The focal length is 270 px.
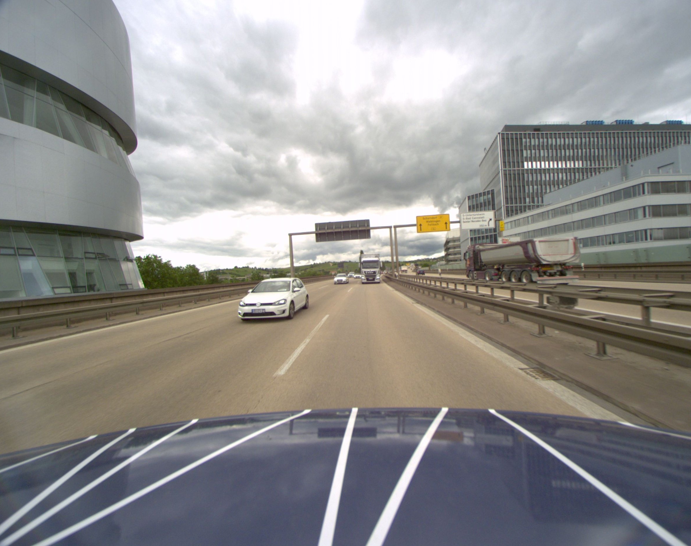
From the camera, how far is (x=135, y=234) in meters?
35.6

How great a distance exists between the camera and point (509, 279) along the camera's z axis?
1922 cm

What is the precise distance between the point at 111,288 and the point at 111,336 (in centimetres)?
2943

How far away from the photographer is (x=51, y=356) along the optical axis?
6532 millimetres

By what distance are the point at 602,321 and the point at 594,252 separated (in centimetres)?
1074

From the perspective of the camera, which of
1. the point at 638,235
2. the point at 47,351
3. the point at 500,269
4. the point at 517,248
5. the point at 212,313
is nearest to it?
the point at 47,351

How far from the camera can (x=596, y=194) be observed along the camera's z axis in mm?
47643

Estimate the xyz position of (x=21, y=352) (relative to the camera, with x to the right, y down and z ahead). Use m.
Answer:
(-8.08, 2.00, 7.00)

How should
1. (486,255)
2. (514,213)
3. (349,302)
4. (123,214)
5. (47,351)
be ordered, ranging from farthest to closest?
1. (514,213)
2. (123,214)
3. (486,255)
4. (349,302)
5. (47,351)

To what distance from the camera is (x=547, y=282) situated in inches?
575

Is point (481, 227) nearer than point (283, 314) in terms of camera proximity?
No

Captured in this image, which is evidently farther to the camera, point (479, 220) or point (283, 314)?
point (479, 220)

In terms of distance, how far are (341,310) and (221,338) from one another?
17.9 feet

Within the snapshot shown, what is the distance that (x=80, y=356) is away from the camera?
21.0 feet

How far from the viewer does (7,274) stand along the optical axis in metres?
23.2

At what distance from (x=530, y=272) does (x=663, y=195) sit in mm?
47324

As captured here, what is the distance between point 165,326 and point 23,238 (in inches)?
1058

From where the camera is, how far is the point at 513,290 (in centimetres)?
806

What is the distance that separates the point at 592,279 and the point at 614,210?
47.7m

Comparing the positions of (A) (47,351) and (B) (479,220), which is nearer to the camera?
(A) (47,351)

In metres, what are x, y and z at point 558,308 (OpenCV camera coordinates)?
(6.76, 1.11, 8.12)

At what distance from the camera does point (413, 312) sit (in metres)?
10.2

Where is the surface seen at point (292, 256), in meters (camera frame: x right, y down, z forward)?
(-7.47, -2.32, 38.87)
